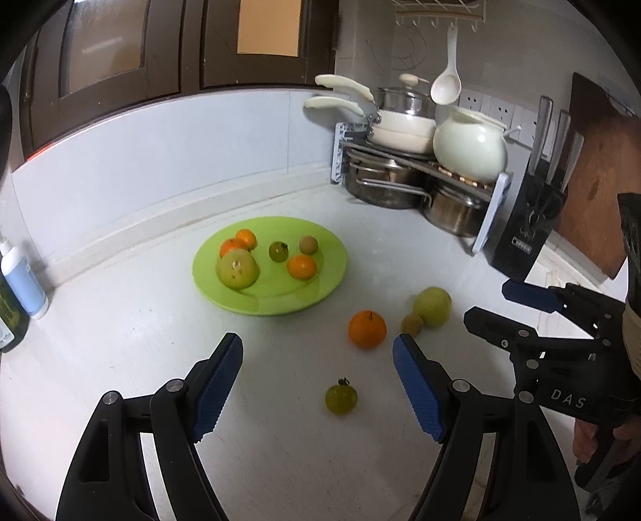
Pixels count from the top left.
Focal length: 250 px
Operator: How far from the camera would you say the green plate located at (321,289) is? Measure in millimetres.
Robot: 298 millimetres
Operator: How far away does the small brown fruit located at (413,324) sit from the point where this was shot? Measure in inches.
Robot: 10.1 inches
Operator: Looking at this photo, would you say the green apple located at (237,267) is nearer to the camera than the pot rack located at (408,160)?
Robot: yep
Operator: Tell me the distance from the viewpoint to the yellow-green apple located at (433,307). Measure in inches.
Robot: 10.2 inches
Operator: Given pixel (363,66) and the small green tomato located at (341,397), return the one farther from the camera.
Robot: pixel (363,66)
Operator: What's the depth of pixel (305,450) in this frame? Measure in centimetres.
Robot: 16.9 centimetres
